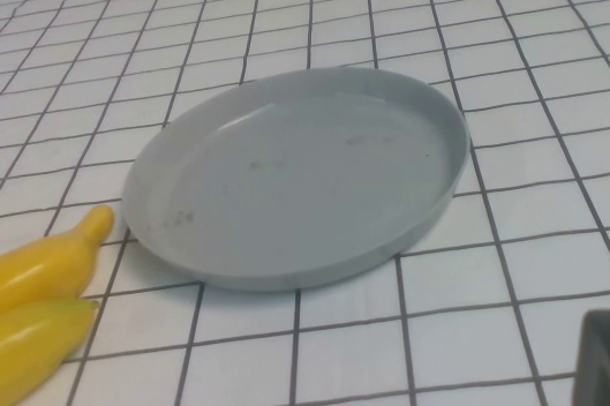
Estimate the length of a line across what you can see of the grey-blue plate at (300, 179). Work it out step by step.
Real size ≈ 18.7 cm
Opposite edges: (123, 221), (469, 141)
Size in the image = √((469 − 123)² + (221 − 141)²) = 355 px
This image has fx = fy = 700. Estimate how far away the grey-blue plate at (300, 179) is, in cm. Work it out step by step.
Depth = focal length × real size / size in the image = 700 × 18.7 / 355 = 36.9 cm
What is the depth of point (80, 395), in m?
0.30
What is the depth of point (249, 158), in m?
0.42
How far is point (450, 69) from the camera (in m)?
0.48
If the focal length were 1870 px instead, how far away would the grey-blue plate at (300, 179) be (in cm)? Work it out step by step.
Depth = focal length × real size / size in the image = 1870 × 18.7 / 355 = 98.5 cm
